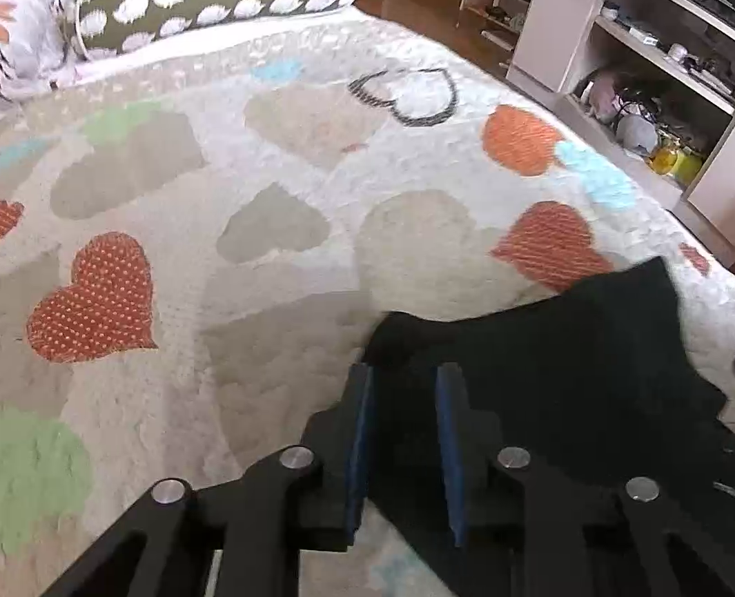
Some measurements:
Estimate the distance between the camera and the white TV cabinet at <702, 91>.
It's roughly 0.86 meters from the lens.
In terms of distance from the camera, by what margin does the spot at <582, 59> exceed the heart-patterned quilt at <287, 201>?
Something like 0.98 meters.
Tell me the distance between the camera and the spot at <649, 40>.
Depth: 0.99 meters.
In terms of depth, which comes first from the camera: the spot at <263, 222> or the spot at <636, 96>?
The spot at <263, 222> is closer to the camera.
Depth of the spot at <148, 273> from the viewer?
Its depth is about 0.23 meters.
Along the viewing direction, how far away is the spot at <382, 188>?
The depth is 0.29 meters.
